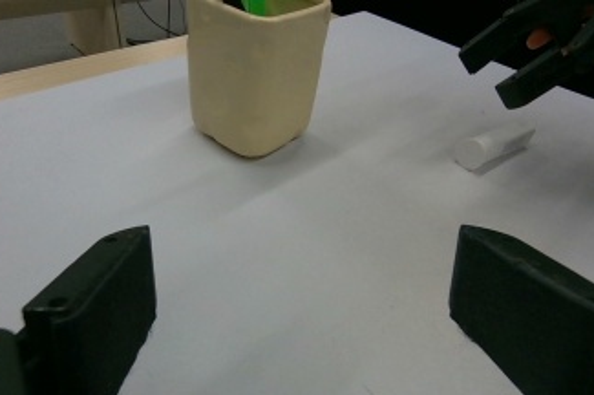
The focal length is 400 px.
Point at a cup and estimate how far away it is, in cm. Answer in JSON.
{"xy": [254, 77], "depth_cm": 26.5}
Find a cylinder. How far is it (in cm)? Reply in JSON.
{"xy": [494, 147], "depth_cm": 33.7}
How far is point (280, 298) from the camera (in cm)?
22.8
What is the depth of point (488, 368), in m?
0.209
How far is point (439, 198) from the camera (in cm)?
31.1
